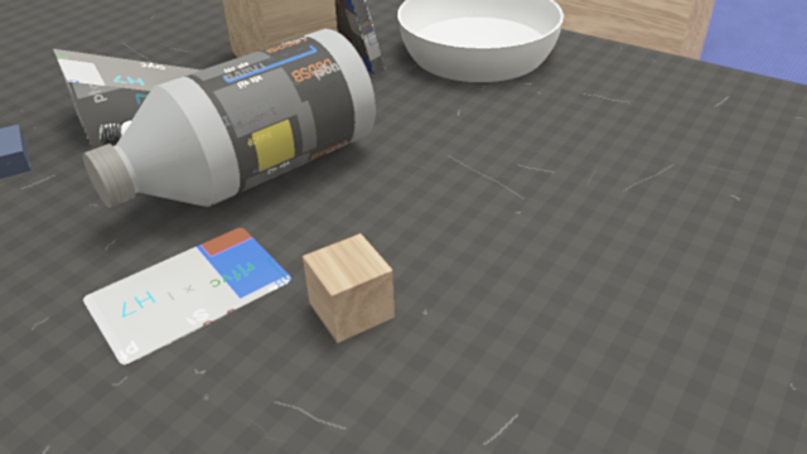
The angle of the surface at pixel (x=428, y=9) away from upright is 16°.
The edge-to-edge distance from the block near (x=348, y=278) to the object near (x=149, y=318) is 18 millimeters.
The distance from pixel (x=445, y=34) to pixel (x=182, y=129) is 271 millimeters.
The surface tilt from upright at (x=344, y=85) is 31°.
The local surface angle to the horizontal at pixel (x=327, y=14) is 90°.
